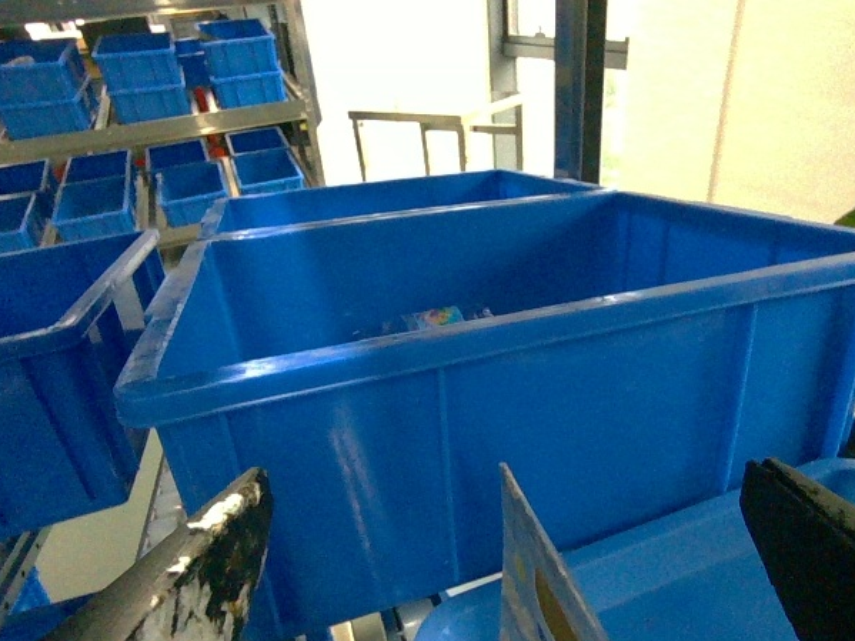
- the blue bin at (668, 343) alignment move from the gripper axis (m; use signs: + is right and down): 0.108, 0.087
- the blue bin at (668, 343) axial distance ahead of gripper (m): 0.204
